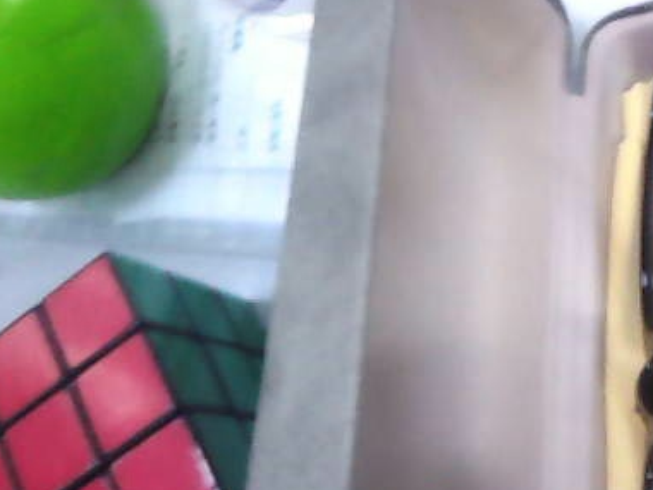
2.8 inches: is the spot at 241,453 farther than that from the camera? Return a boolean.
True
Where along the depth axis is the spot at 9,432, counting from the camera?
0.152 meters.
